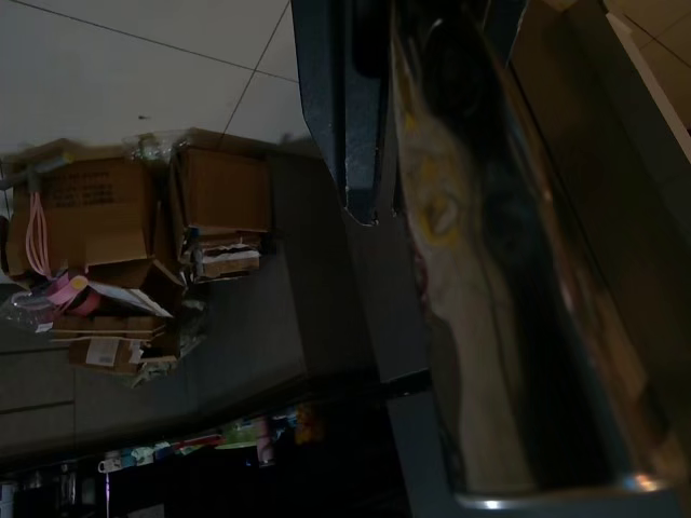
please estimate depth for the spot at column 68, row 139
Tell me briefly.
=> I'd estimate 106.9 cm.
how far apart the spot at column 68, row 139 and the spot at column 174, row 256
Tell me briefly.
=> Around 38.7 cm, point to point.
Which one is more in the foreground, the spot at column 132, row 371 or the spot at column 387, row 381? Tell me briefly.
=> The spot at column 387, row 381 is in front.
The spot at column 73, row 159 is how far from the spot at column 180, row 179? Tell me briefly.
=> Close to 27.1 cm.
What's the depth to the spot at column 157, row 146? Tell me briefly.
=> I'd say 115.4 cm.
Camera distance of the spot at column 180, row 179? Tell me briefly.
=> I'd estimate 115.6 cm.
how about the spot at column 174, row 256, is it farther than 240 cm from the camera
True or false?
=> False
